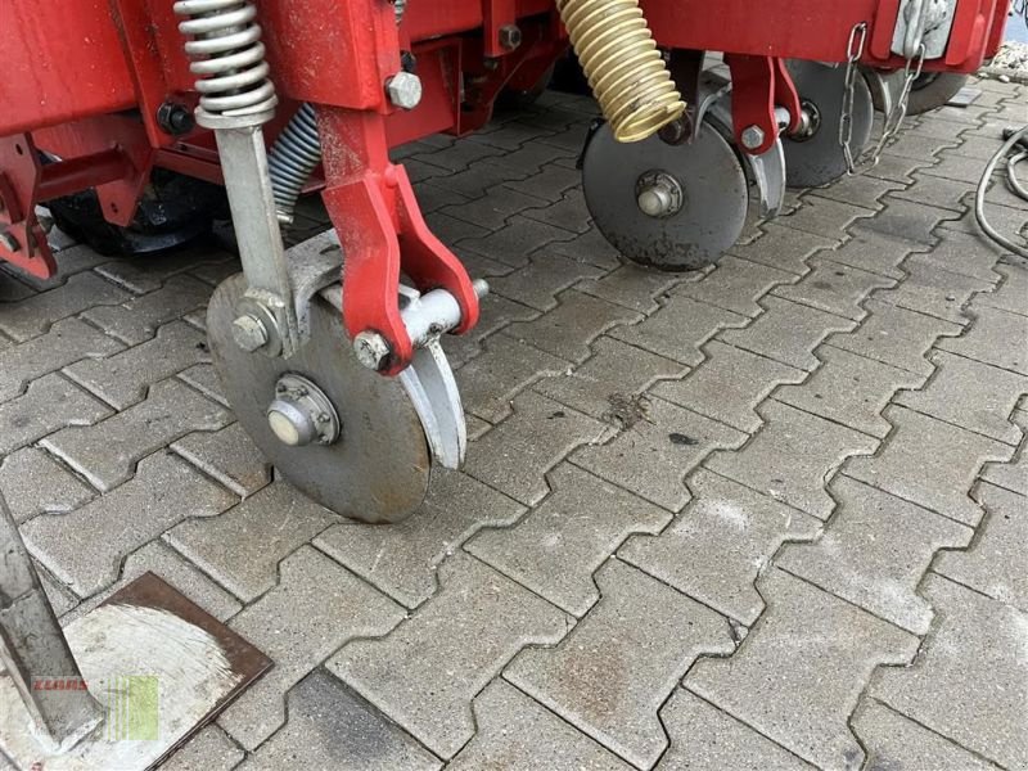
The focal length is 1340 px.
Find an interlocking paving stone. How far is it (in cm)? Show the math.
Position in the image: (449, 650)
Edge pixels: (374, 704), (528, 591)
Apparent size = √((528 − 374)² + (704 − 591)²) = 191 px
True size ≈ 15.5 cm
Depth = focal length × true size / apparent size = 1340 × 15.5 / 191 = 108.7 cm
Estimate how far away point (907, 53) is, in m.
1.236
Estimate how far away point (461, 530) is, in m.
1.205
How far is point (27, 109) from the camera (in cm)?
96.3
